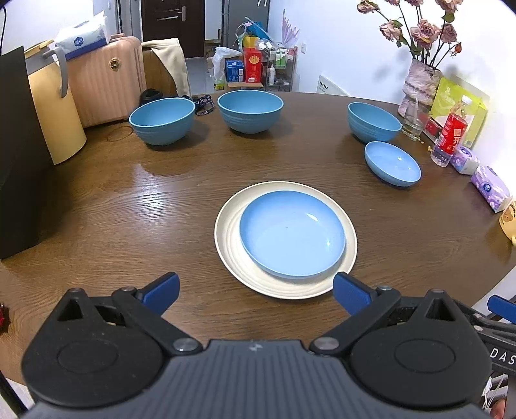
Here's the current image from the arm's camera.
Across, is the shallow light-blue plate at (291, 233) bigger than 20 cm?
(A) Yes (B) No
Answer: (B)
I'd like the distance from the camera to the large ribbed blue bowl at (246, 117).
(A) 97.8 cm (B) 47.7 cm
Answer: (B)
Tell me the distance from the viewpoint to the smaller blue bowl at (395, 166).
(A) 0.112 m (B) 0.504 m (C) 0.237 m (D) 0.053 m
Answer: (B)
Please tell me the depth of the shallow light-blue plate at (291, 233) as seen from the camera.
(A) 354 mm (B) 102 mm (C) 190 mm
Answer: (A)
